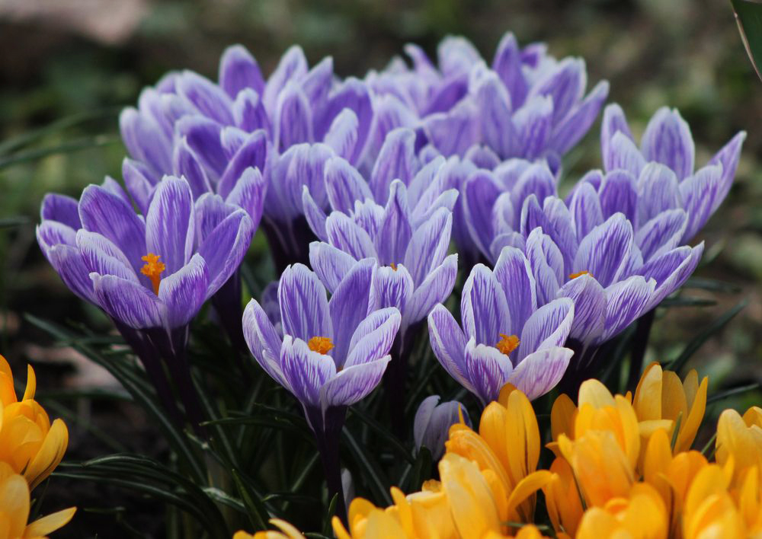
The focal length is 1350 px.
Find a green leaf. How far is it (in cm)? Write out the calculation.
Position in the image: (705, 336)
Edges: (669, 369), (747, 300)
Size in the image = √((747 - 669)² + (369 - 300)²) = 104 px
Physical size ≈ 3.9 cm
Depth = focal length · physical size / size in the image = 1350 · 3.9 / 104 = 50.6 cm
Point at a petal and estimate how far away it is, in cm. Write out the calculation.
Position in the image: (350, 306)
Edges: (336, 364), (363, 259)
Size in the image = √((363 - 336)² + (364 - 259)²) = 108 px
Physical size ≈ 3.3 cm
Depth = focal length · physical size / size in the image = 1350 · 3.3 / 108 = 41.2 cm
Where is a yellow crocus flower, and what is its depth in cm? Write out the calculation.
Position in the image: (670, 404)
Edges: (645, 369), (695, 438)
Size in the image = √((695 - 645)² + (438 - 369)²) = 85 px
Physical size ≈ 2.5 cm
Depth = focal length · physical size / size in the image = 1350 · 2.5 / 85 = 39.7 cm
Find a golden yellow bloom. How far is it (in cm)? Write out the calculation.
Position in the image: (504, 452)
Edges: (494, 402), (520, 521)
Size in the image = √((520 - 494)² + (521 - 402)²) = 122 px
Physical size ≈ 3.4 cm
Depth = focal length · physical size / size in the image = 1350 · 3.4 / 122 = 37.6 cm
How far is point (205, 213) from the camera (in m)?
0.430
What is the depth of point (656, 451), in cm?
36.3
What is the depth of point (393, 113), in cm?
49.3
